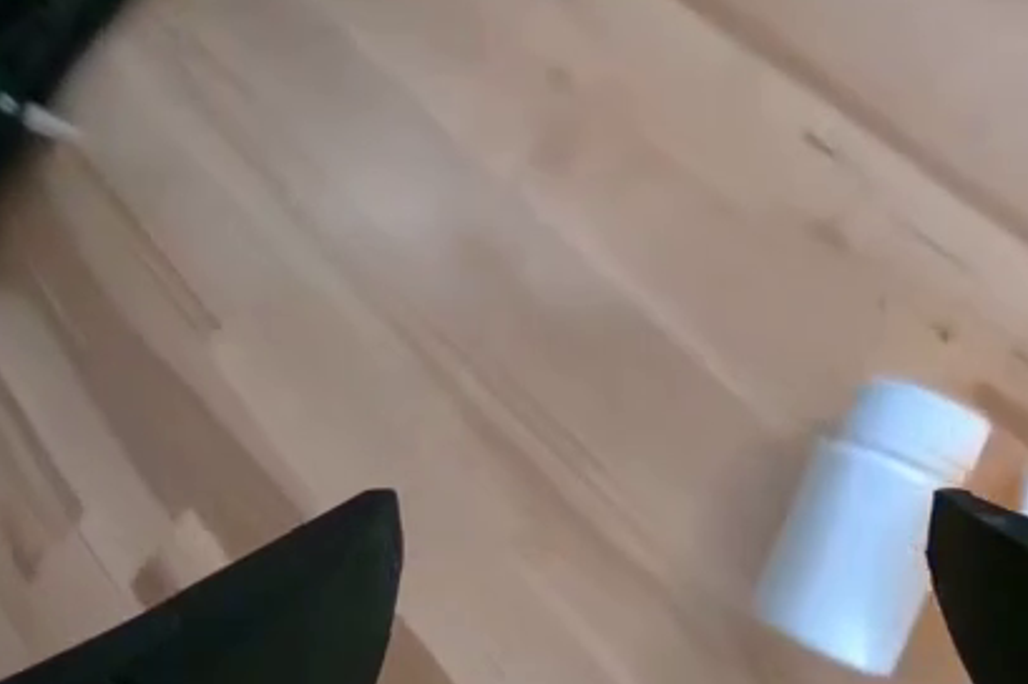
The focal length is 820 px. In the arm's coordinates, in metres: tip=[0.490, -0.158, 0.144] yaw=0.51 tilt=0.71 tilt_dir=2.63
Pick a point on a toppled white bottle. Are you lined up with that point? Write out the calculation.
Toppled white bottle: at (863, 526)
Where the gripper would land if lowered vertically: (815, 543)
Offset right in the picture: about 0.012 m
Offset up in the picture: about 0.003 m
Picture right, in the arm's axes = (cos(yaw), sin(yaw)) = (cos(0.51), sin(0.51)) = (0.873, 0.488)
Picture up, in the arm's axes = (-sin(yaw), cos(yaw)) = (-0.488, 0.873)
Move = offset right * picture right + offset up * picture up = 0.012 * (0.873, 0.488) + 0.003 * (-0.488, 0.873) = (0.009, 0.008) m
New position = tip + move = (0.490, -0.158) + (0.009, 0.008) = (0.499, -0.150) m
Length of the move = sqrt(0.009^2 + 0.008^2) = 0.012 m
Lined up (within 0.02 m)? 0.012 < 0.02, so yes
